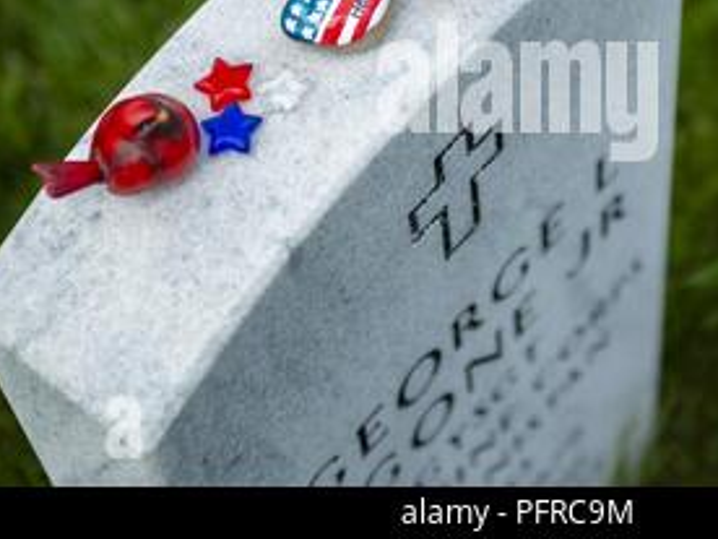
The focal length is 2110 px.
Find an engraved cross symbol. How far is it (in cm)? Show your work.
Pixel: (453, 193)
Endpoints: (414, 243), (495, 126)
Size in the image = √((495 − 414)² + (243 − 126)²) = 142 px
Actual size ≈ 5.9 cm
Distance from the camera = focal length × actual size ÷ size in the image = 2110 × 5.9 ÷ 142 = 87.7 cm
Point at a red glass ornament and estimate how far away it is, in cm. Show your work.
Pixel: (131, 149)
Endpoints: (42, 186), (196, 121)
Size in the image = √((196 − 42)² + (186 − 121)²) = 167 px
Actual size ≈ 6.2 cm
Distance from the camera = focal length × actual size ÷ size in the image = 2110 × 6.2 ÷ 167 = 78.3 cm
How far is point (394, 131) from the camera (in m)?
0.813
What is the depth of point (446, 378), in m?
0.964
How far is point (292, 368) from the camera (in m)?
0.839
